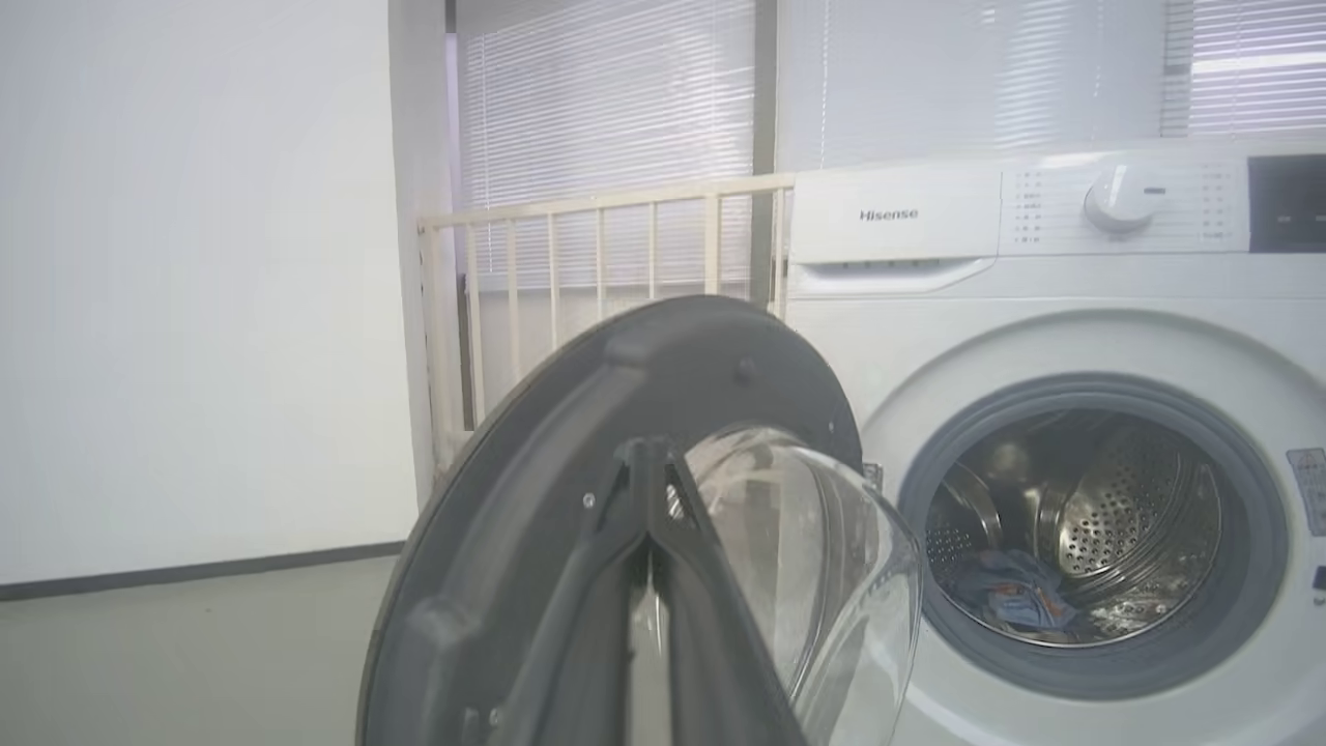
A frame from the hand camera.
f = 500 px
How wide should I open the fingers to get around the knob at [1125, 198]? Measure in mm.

55 mm

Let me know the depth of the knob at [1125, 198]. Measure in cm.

40.0 cm

